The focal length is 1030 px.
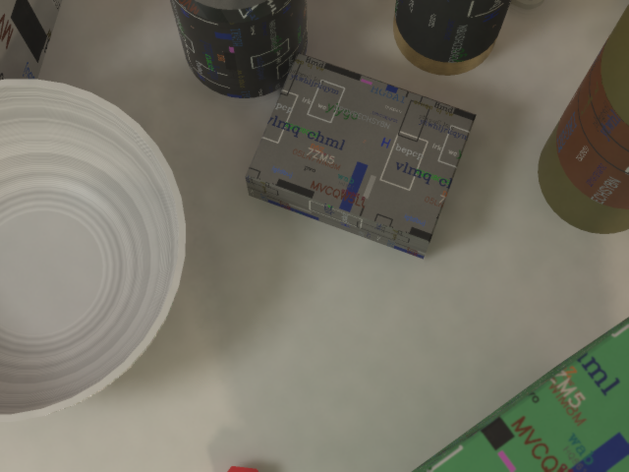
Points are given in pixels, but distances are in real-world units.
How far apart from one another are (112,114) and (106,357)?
107 millimetres

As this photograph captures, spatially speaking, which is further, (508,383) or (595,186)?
(508,383)

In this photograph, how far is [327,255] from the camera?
489mm

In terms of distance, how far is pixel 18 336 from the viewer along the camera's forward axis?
1.556 ft

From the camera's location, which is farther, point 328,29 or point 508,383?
point 328,29

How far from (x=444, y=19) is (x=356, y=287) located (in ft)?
0.424

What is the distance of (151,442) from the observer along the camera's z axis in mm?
465

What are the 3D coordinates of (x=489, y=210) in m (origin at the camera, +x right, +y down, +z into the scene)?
(0.084, -0.012, 0.495)

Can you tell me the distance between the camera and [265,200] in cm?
49.3

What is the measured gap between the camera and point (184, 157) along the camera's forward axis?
50.3 centimetres

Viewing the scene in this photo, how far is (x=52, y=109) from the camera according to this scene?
468 millimetres

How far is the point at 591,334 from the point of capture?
0.479m

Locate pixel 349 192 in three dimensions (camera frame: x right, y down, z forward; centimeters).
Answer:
(1.6, -2.0, 46.7)

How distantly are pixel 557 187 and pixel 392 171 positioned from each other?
0.077m

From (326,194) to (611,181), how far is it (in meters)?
0.124

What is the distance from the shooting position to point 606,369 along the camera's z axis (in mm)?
268

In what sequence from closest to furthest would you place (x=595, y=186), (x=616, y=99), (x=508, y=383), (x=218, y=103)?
(x=616, y=99) → (x=595, y=186) → (x=508, y=383) → (x=218, y=103)

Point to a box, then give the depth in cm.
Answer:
[359, 154], 47.2 cm
